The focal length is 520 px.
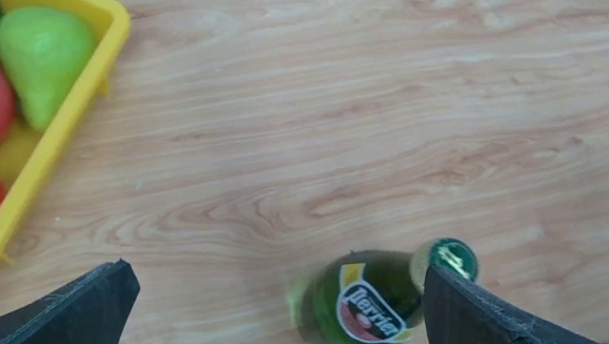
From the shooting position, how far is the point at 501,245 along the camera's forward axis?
1.512 feet

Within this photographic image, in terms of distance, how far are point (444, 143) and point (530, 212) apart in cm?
9.9

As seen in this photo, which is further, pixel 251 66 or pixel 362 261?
pixel 251 66

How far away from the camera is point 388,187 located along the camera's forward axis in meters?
0.456

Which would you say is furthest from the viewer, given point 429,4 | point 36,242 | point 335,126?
point 429,4

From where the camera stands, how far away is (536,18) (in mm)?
578

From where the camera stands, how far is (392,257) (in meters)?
0.280

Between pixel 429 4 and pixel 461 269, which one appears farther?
pixel 429 4

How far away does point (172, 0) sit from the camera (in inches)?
18.74

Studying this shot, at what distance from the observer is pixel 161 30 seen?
1.513 ft

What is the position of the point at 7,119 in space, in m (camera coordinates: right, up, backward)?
(-0.206, 0.037, -0.355)

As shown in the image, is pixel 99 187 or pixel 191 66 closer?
pixel 99 187

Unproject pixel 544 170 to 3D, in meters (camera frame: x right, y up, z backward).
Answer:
(0.224, 0.001, -0.503)

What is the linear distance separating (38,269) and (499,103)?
43.3 centimetres

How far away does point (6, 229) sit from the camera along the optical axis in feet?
1.011

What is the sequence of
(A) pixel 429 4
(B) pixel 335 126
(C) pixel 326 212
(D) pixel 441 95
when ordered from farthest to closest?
(A) pixel 429 4 → (D) pixel 441 95 → (B) pixel 335 126 → (C) pixel 326 212

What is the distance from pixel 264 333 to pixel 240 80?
0.216m

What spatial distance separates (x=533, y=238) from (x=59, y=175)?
1.320 ft

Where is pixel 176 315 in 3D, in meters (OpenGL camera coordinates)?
(-0.094, -0.105, -0.372)

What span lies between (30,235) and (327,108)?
10.36 inches

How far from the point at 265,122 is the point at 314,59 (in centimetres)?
8.2

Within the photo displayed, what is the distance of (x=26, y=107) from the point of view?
1.198 feet

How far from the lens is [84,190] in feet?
1.281
